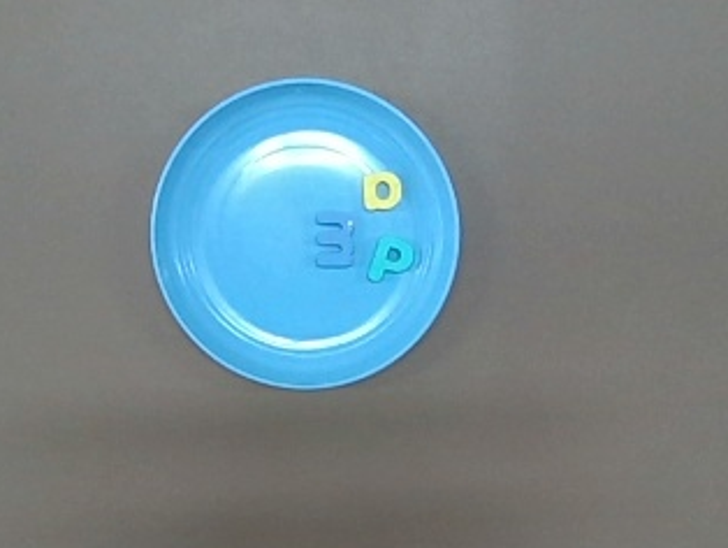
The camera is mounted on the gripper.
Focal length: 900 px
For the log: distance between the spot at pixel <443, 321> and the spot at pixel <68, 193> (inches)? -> That's roughly 10.3 inches.
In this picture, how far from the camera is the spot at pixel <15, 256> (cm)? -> I'd estimate 58.9 centimeters.
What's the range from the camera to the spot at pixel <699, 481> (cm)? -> Somewhere near 62.4 centimeters.
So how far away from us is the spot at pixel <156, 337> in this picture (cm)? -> About 59.9 centimeters.
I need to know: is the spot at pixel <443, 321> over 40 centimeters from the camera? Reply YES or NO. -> YES.
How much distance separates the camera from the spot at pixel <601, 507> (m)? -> Maybe 0.623 meters.
